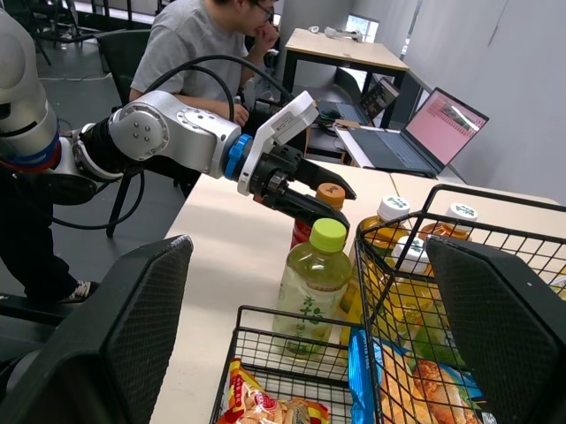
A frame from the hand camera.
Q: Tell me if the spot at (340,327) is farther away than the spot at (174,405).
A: yes
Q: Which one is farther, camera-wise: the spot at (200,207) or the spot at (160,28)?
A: the spot at (160,28)
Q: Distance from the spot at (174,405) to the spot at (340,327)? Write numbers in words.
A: nineteen centimetres
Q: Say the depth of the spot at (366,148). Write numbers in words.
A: one hundred fourteen centimetres
